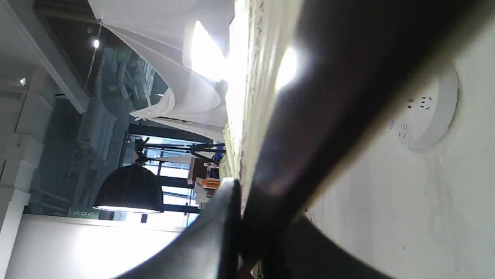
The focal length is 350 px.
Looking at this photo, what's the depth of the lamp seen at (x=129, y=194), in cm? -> 404 cm
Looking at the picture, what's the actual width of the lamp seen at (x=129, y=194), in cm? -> 67 cm
